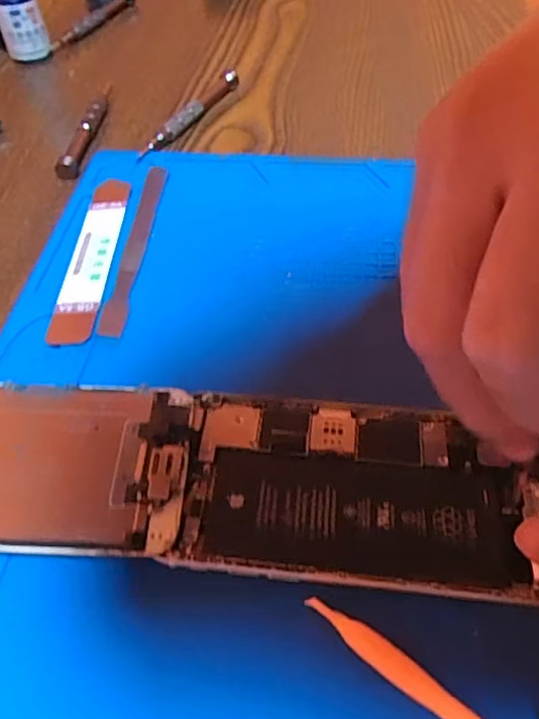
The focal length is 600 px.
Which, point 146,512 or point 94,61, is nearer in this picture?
point 146,512

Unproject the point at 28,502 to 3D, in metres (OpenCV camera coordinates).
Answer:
(-0.080, 0.047, 0.197)

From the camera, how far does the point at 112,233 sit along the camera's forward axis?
294 mm

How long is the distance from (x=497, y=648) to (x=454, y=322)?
4.05 inches

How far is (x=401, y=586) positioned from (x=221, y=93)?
326 millimetres

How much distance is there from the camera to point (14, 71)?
0.429 m

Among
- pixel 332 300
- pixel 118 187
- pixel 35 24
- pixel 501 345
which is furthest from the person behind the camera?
pixel 35 24

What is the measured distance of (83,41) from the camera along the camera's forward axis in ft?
1.465

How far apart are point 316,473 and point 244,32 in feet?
1.229

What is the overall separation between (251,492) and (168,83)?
32.2 cm

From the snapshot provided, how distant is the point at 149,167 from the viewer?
33.3cm

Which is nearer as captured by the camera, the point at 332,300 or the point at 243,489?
the point at 243,489

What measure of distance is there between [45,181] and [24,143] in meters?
0.046

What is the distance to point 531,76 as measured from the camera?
0.124 meters

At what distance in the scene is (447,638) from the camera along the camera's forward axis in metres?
0.179

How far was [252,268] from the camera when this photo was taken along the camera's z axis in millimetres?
284

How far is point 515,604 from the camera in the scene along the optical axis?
0.178 m

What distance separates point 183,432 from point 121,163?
0.193 meters

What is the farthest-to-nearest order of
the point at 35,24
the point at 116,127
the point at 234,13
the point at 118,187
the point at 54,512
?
the point at 234,13 → the point at 35,24 → the point at 116,127 → the point at 118,187 → the point at 54,512

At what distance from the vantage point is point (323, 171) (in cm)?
33.1

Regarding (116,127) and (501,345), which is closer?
(501,345)

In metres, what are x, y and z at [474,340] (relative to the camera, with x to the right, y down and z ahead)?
(0.043, -0.004, 0.125)

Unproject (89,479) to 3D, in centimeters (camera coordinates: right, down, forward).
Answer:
(-6.1, 4.1, 20.3)
